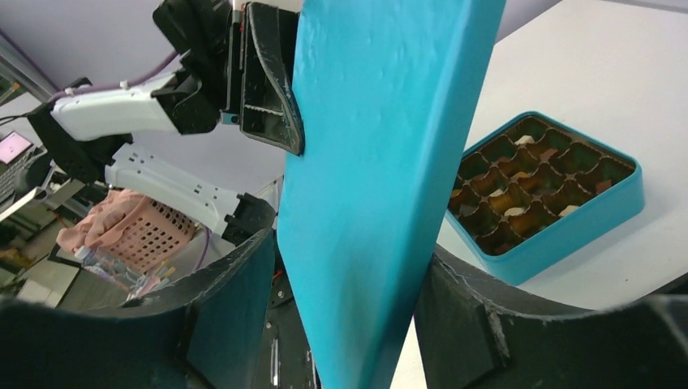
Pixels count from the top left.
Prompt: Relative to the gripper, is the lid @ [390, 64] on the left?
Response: No.

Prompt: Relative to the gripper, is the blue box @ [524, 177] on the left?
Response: No.

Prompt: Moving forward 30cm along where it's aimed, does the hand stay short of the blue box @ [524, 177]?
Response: No.

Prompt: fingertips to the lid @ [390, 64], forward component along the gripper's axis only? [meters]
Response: 0.031m.

